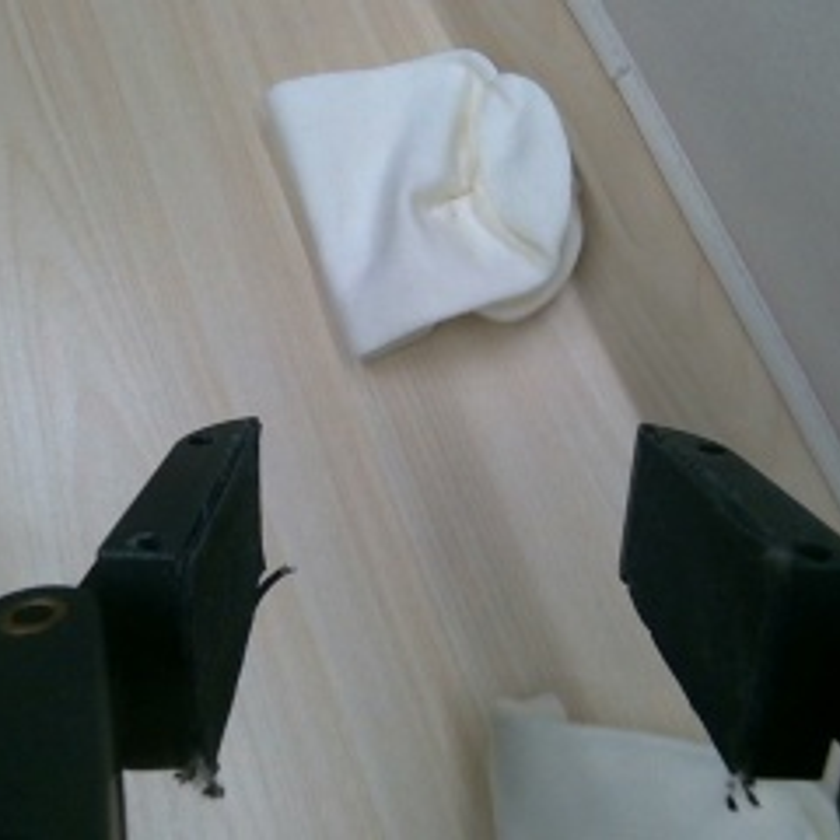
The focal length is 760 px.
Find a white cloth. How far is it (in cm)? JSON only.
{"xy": [425, 152], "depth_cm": 21.4}
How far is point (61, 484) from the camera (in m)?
0.207
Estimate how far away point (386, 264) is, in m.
0.206
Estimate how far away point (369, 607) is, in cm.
19.5
